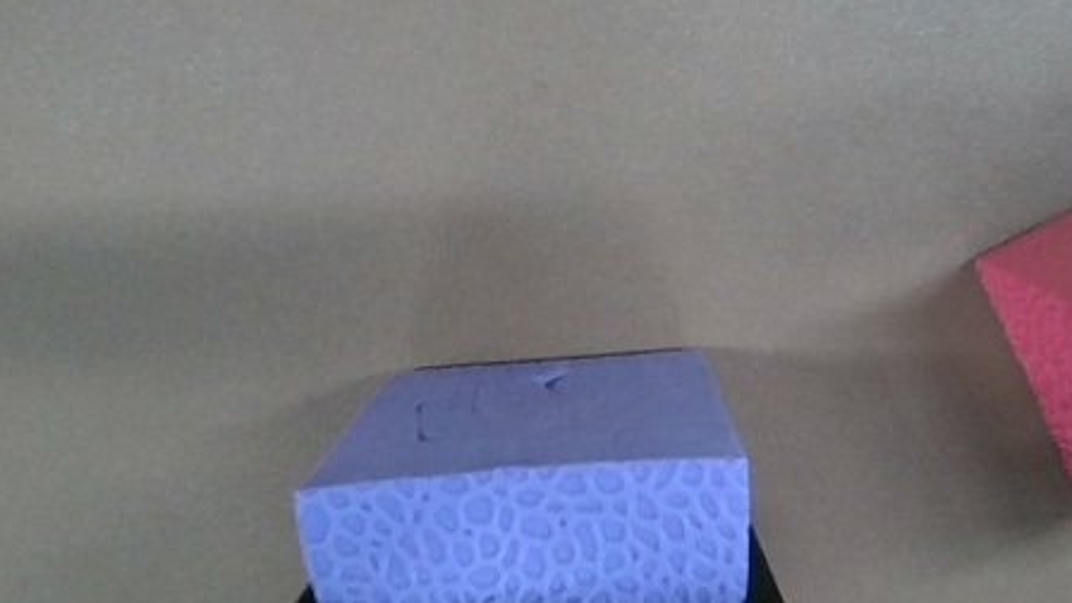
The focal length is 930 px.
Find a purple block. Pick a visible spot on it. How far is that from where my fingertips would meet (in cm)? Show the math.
Where the fingertips would meet: at (550, 563), depth ≈ 16.4 cm
Purple block: at (522, 532), depth ≈ 12.0 cm
Forward = object depth − fingertip depth = 12.0 − 16.4 = -4.4 cm
Right of the fingertips ≈ -0.1 cm
Down from the fingertips ≈ -2.0 cm
Total distance = √(forward² + right² + down²) = √((-4.4)² + (-0.1)² + (-2.0)²) = 4.8 cm
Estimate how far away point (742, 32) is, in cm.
17.5
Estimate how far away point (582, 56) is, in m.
0.176
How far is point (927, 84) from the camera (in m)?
0.176
